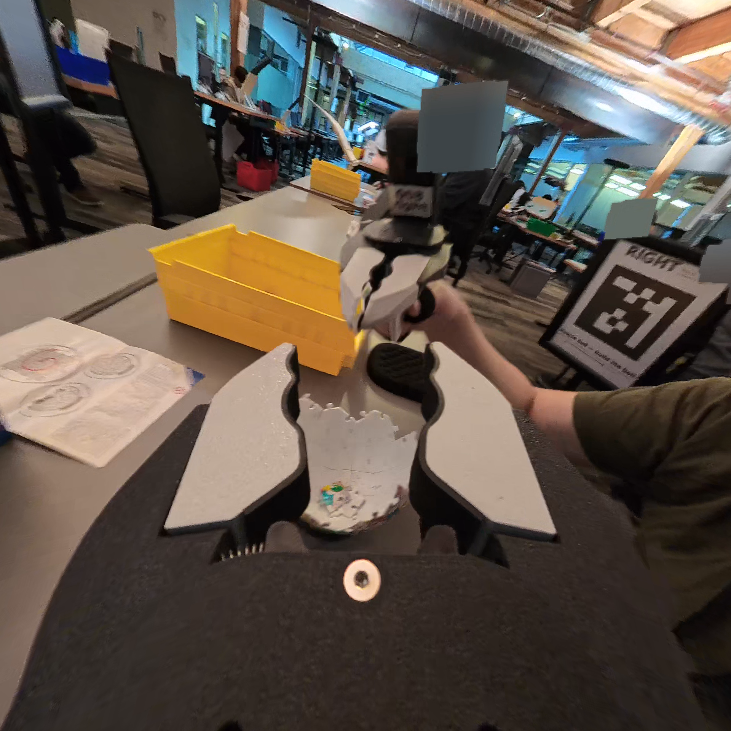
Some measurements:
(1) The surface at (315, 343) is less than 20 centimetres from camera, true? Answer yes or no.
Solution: No.
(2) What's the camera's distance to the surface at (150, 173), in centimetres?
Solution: Approx. 102.6 centimetres.
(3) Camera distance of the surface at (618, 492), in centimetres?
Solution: Approx. 92.0 centimetres.
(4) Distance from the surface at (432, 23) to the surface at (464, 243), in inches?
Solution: Approx. 184.7 inches.
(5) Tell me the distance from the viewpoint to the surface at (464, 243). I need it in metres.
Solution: Approx. 1.965 metres.
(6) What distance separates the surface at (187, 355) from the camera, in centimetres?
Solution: Approx. 40.9 centimetres.
